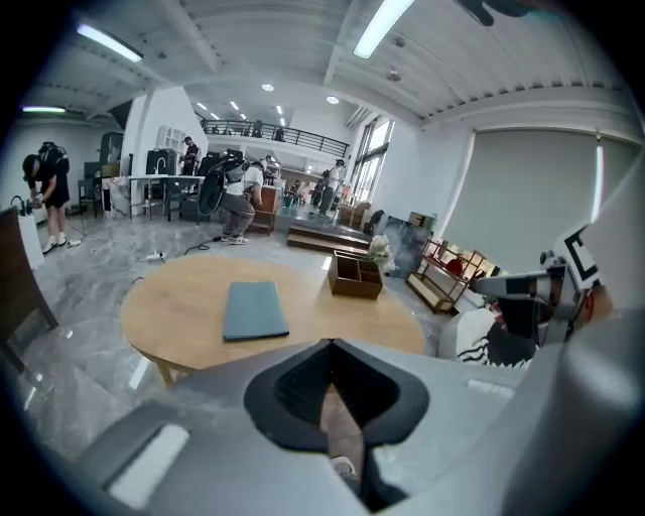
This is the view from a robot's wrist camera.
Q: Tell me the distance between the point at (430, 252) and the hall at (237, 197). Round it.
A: ~2.5 m
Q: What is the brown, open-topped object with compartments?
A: It is a small divided box, like a desk organizer.
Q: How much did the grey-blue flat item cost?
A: The photo can't show that.
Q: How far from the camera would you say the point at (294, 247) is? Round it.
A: ~2.1 m
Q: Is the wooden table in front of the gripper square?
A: No, it's rounded.
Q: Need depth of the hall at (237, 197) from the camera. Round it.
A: ~1.4 m
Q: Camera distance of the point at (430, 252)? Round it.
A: ~1.9 m
